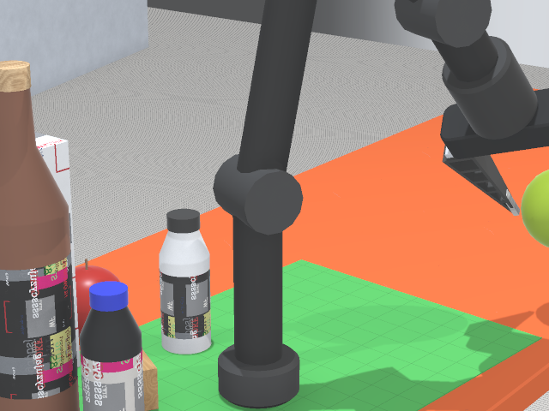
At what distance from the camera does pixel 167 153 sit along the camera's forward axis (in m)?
4.68

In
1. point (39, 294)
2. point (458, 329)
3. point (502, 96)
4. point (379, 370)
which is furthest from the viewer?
point (458, 329)

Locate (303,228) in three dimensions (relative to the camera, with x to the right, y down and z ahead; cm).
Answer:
(3.3, 2.6, 156.5)

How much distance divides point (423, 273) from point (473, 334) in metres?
0.16

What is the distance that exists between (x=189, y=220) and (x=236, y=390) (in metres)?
0.17

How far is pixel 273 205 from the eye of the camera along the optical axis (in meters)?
1.09

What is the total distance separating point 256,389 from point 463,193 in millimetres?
621

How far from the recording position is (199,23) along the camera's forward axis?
266.44 inches

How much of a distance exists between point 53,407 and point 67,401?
1.4 centimetres

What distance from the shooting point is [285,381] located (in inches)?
44.97

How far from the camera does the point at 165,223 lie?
401.2cm

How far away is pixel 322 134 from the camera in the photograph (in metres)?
4.89

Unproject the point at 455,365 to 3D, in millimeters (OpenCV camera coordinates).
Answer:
(162, 143, 1224)

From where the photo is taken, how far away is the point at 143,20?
20.298 feet

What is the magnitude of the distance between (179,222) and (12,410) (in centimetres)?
23.4

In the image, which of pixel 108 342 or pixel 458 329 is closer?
pixel 108 342

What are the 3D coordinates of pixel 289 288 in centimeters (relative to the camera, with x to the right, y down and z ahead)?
(1.5, 8.5, 139.4)

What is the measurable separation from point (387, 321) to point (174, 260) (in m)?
0.23

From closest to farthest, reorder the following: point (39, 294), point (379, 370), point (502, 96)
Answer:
point (39, 294)
point (502, 96)
point (379, 370)

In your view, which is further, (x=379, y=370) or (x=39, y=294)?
(x=379, y=370)

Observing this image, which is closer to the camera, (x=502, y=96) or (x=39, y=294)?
(x=39, y=294)

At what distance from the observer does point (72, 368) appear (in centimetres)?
109.6

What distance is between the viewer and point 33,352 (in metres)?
1.06
